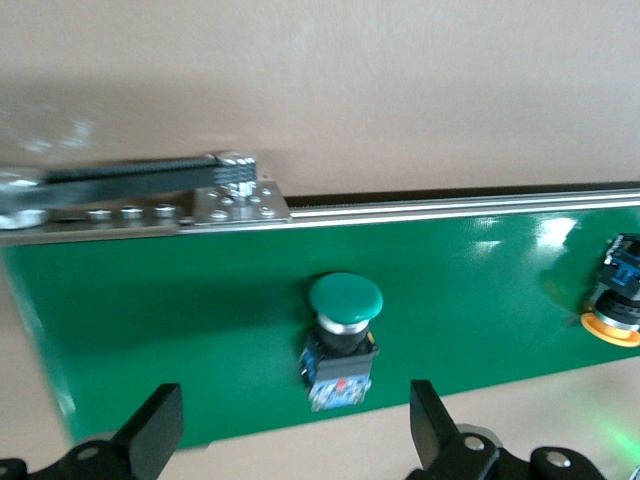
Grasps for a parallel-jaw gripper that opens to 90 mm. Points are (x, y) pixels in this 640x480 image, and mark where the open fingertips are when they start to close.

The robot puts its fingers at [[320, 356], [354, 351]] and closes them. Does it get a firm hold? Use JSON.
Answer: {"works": false, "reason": "too_narrow"}

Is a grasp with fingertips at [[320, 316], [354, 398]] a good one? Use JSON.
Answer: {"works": false, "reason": "too_narrow"}

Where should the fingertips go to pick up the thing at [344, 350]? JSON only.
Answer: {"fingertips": [[286, 361], [386, 345]]}

